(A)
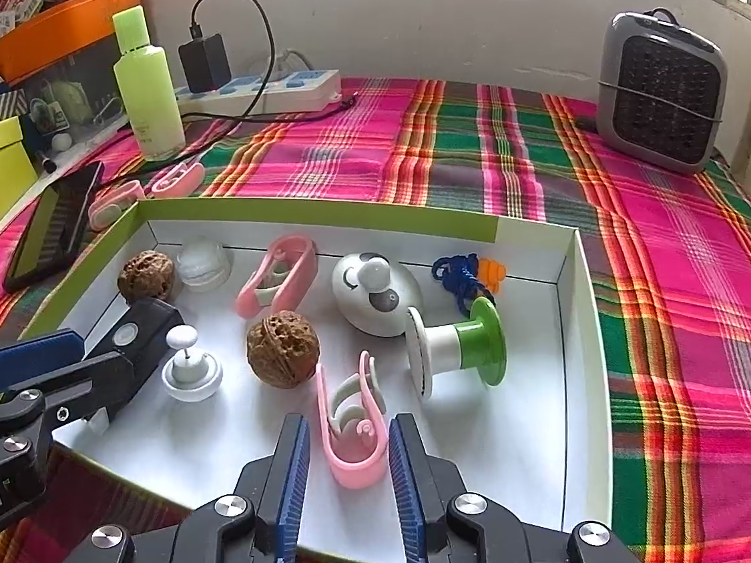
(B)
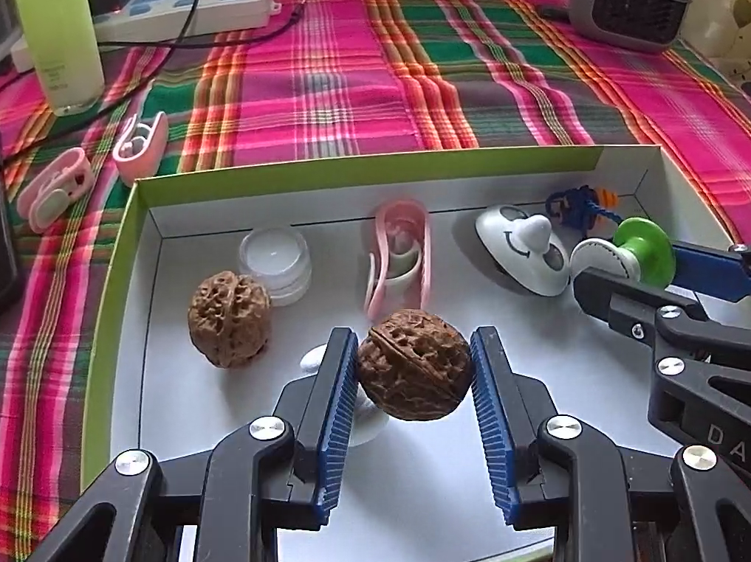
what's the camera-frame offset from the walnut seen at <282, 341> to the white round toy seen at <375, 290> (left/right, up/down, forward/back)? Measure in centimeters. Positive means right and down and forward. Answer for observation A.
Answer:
3.5, -2.0, 1.5
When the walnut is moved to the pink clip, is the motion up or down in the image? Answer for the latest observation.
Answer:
up
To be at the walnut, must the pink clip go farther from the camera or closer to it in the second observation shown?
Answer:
closer
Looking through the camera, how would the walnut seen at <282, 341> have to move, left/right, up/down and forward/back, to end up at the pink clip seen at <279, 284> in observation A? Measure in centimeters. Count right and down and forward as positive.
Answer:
-0.8, -2.5, 4.1
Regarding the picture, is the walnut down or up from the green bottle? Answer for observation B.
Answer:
down
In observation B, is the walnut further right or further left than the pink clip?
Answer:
right
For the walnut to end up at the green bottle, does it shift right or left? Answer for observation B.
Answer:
left
